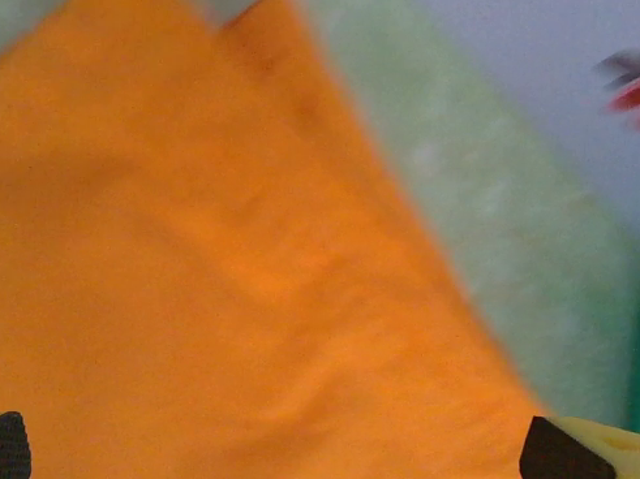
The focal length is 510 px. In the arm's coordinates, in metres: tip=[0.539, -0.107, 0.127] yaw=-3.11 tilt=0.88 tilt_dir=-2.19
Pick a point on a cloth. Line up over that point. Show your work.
Cloth: pixel (189, 302)
Spot straight below the gripper: (108, 370)
Offset right in the picture ≈ 0.029 m
Offset up in the picture ≈ 0.023 m
Picture right, in the arm's axes = (cos(yaw), sin(yaw)) = (cos(-3.11), sin(-3.11)) = (-1.000, -0.032)
Picture up, in the arm's axes = (-sin(yaw), cos(yaw)) = (0.032, -1.000)
Move = offset right · picture right + offset up · picture up = 0.029 · (-1.000, -0.032) + 0.023 · (0.032, -1.000) = (-0.028, -0.024) m
Goal = tip + move = (0.539, -0.107) + (-0.028, -0.024) = (0.511, -0.131) m
Length of the move = √((-0.028)² + (-0.024)²) = 0.037 m
Lined up already (within 0.02 m)? 0.037 ≥ 0.02, so no
